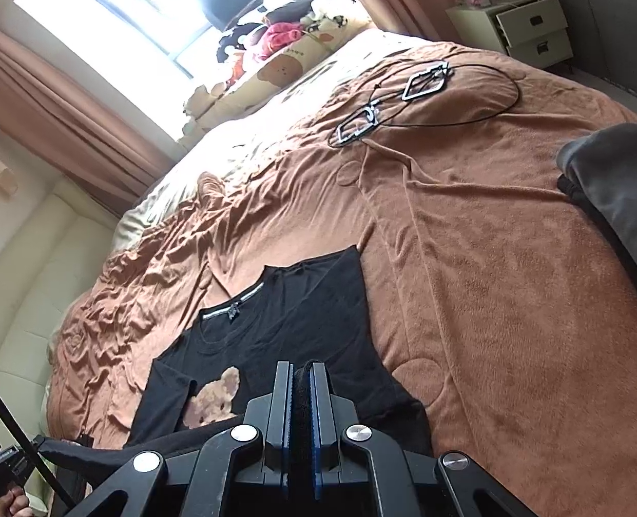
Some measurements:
distance camera the plush toys near x=273, y=38
In centimetres, please.

127.8 centimeters

distance camera the spot at x=479, y=311
In centimetres, please.

24.1 centimeters

distance camera the black T-shirt near x=304, y=315
In centimetres, please.

37.2 centimeters

distance camera the spot at x=426, y=117
In centimetres, please.

42.7 centimeters

distance camera the spot at x=134, y=251
In centimetres, please.

103.7 centimeters

distance camera the spot at x=227, y=147
In centimetres, please.

109.6 centimeters

please estimate depth for the spot at x=216, y=281
In centimetres, please.

59.6 centimeters

Camera-to-spot at x=107, y=276 range in centimetres?

105.7 centimeters

